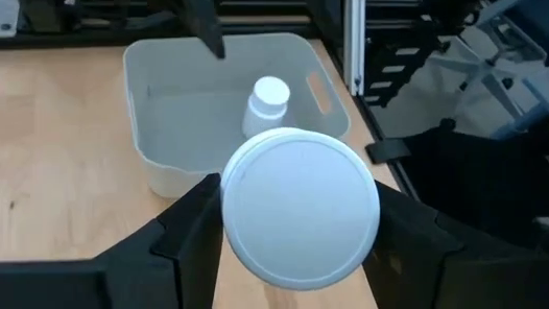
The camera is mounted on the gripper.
Is the breadth of the white cap near (300, 190) smaller than 7.2 cm?
Answer: Yes
